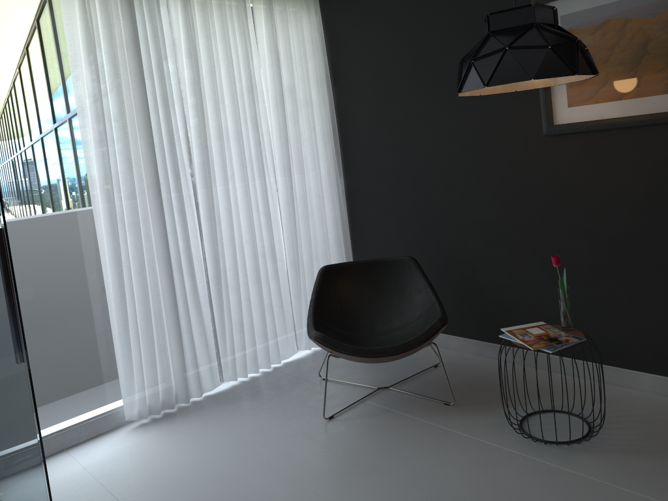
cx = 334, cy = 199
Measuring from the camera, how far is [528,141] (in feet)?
10.4

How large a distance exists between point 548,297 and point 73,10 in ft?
9.84

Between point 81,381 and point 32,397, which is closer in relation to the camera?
point 32,397

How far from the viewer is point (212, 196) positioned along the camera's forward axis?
3497 millimetres

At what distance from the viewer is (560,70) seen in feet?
7.38

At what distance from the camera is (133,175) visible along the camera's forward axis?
3.18m

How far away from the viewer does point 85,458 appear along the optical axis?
290 centimetres

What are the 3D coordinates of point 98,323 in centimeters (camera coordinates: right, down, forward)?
(-131, 69, 321)

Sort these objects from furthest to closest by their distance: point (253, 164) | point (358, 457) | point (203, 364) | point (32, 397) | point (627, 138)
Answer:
point (253, 164), point (203, 364), point (627, 138), point (358, 457), point (32, 397)

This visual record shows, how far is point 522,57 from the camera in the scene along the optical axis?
7.44 feet

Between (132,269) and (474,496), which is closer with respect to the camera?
(474,496)

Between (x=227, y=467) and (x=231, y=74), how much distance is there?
225 centimetres

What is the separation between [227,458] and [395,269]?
145 centimetres

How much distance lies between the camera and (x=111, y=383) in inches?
128

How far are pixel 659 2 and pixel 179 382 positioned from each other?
10.5 ft

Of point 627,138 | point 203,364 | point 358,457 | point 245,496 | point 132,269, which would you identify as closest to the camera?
point 245,496

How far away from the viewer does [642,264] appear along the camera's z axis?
2825 millimetres

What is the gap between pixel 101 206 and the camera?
10.3 ft

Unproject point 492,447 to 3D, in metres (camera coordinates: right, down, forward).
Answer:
(0.70, 1.10, 2.56)

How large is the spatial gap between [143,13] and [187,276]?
154 centimetres

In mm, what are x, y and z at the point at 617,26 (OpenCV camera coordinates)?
(1350, -822, 2743)

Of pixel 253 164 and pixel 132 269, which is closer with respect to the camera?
pixel 132 269

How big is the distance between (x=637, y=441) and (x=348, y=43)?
9.60 feet
